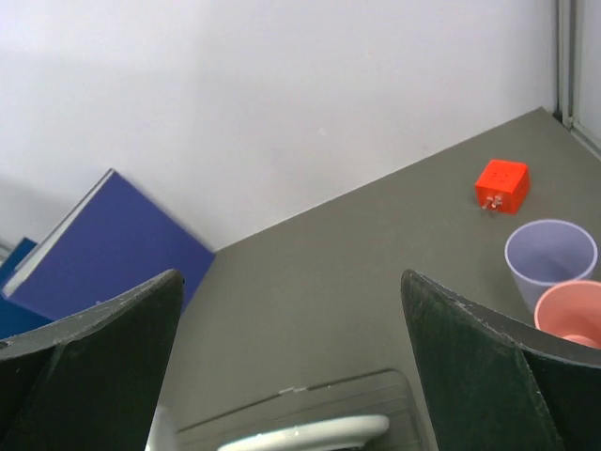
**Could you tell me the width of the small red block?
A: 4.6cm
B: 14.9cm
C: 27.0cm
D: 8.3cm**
D

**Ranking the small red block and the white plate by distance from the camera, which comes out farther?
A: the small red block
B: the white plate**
A

